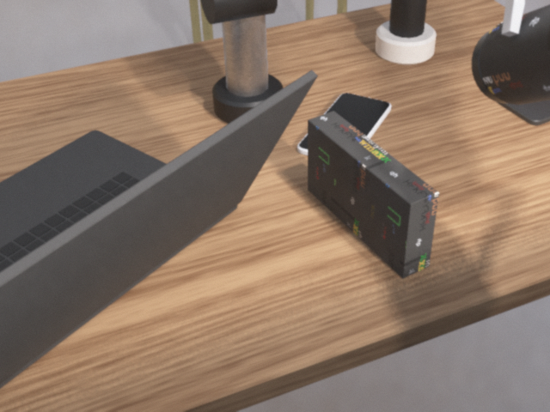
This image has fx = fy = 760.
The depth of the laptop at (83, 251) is fifty-four centimetres.
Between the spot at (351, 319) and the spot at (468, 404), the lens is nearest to the spot at (351, 319).
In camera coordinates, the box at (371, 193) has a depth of seventy-four centimetres.
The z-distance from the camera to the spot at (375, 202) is seventy-four centimetres.
